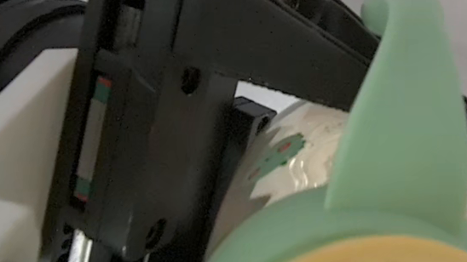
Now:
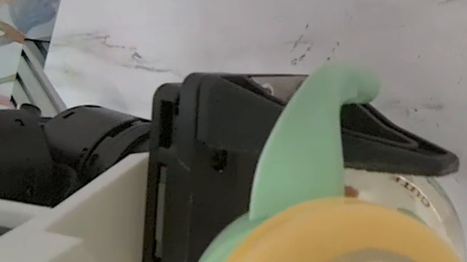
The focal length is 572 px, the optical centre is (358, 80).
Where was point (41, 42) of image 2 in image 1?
out of view
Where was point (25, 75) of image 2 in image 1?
out of view
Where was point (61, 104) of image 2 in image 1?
out of view
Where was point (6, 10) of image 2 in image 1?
out of view
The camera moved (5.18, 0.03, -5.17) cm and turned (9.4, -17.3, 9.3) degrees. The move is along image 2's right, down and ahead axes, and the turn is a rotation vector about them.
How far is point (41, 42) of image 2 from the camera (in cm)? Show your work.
In image 1: out of view, so can't triangulate
Depth ≈ 68.0 cm
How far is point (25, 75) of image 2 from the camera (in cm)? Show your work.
In image 1: out of view, so can't triangulate
Depth ≈ 66.7 cm
